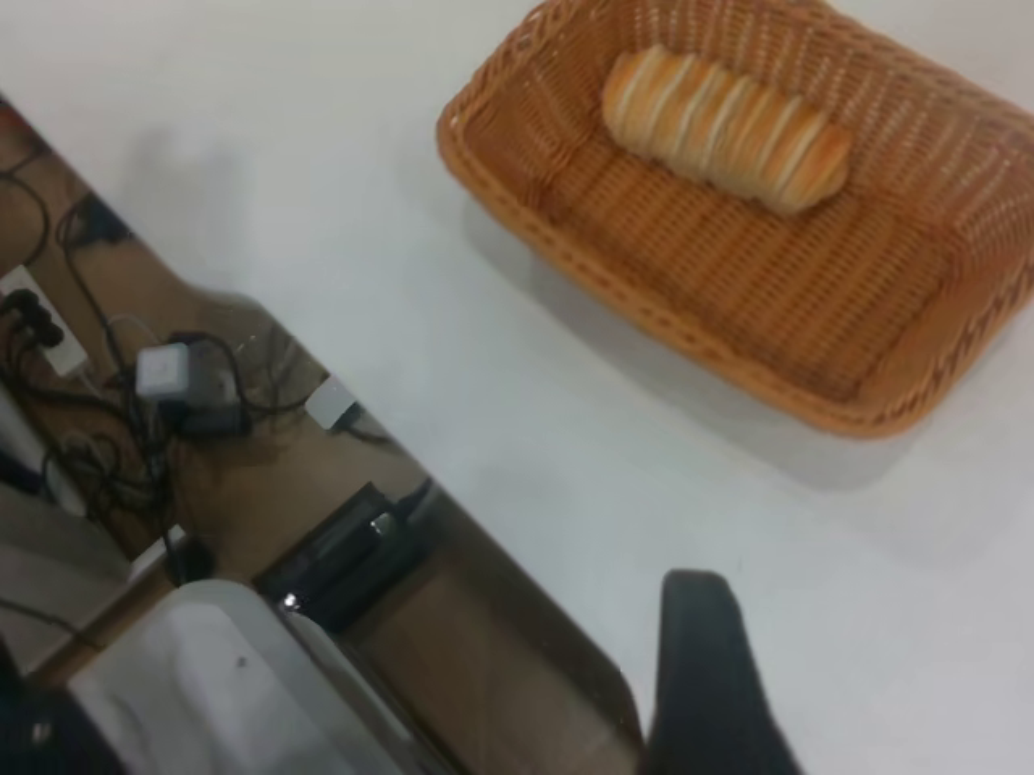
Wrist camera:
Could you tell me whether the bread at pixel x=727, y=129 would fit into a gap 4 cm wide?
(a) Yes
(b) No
(b) No
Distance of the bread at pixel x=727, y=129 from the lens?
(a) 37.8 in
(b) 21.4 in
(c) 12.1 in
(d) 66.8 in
(b) 21.4 in
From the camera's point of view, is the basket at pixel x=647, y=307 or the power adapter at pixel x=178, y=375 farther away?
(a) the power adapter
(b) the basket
(a) the power adapter
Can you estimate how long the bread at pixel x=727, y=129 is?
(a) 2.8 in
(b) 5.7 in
(b) 5.7 in
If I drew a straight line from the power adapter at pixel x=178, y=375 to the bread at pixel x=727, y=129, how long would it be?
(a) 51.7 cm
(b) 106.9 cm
(b) 106.9 cm
